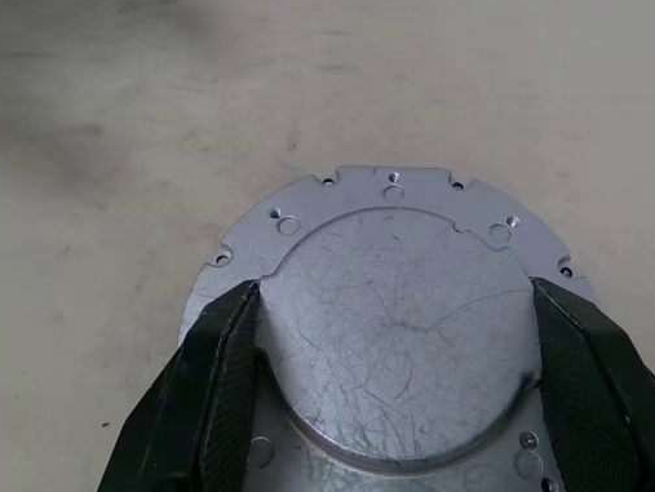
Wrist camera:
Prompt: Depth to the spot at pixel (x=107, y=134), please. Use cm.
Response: 17.3 cm

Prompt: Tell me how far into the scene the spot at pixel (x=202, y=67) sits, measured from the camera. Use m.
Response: 0.188 m

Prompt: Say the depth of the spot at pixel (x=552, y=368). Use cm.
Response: 8.9 cm

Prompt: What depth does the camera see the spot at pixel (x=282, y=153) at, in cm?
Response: 16.6 cm

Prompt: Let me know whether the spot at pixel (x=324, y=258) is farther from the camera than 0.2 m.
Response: no

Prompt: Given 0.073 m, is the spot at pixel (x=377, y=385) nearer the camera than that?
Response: no

